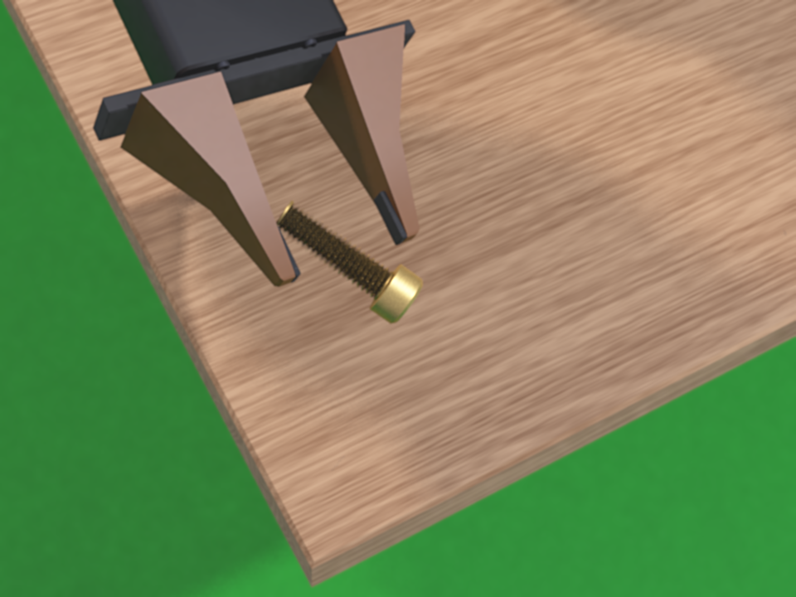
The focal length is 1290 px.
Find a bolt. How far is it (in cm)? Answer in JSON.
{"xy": [355, 264], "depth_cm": 43.2}
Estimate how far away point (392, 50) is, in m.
0.451
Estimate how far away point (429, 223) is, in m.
0.595
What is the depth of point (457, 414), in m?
0.549
